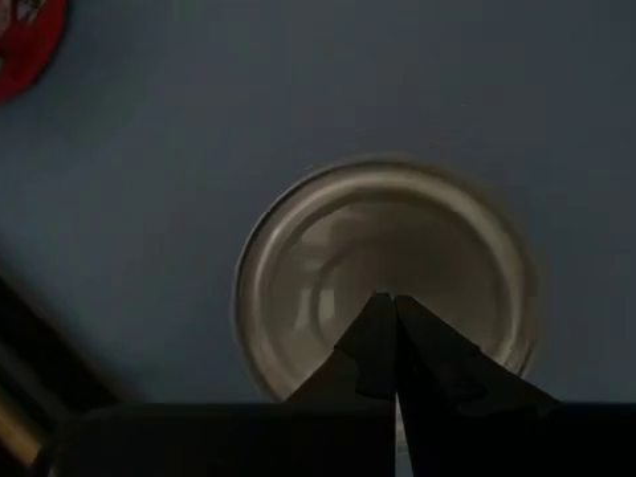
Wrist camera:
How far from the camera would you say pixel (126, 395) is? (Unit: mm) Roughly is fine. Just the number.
170
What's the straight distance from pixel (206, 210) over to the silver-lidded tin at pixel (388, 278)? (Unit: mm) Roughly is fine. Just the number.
72
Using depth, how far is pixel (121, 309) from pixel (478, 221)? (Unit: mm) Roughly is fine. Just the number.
132
